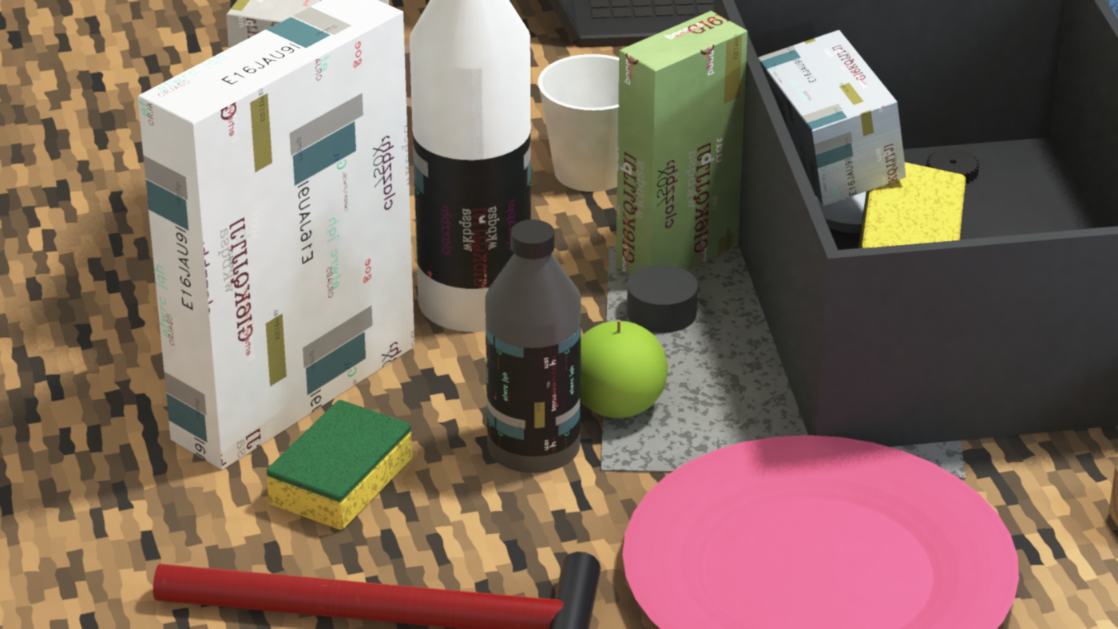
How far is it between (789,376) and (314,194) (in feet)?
1.269

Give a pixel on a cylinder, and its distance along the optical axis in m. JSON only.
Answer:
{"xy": [662, 298], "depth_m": 2.195}

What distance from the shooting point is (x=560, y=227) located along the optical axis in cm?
232.8

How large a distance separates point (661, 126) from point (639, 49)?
61 mm

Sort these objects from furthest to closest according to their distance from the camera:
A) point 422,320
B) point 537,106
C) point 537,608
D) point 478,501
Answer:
point 537,106 > point 422,320 > point 478,501 > point 537,608

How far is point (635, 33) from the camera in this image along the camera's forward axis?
256.1 centimetres

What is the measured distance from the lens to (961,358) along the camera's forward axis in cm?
205.1

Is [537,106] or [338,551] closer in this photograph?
[338,551]

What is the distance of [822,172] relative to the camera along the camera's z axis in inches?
87.92

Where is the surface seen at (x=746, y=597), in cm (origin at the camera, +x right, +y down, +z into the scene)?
(12.6, 19.1, 194.6)

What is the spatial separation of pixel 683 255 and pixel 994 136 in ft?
1.080

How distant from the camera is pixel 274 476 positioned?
2.016 meters

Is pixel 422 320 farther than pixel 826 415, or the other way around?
pixel 422 320

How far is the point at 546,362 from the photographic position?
79.20 inches

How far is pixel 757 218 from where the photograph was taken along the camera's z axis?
2.217 meters

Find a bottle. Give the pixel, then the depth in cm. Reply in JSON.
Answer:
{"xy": [533, 356], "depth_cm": 200.7}

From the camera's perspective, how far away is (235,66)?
1961 millimetres

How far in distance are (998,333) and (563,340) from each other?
1.017ft

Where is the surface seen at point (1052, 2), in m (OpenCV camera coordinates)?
(0.402, -0.254, 2.356)
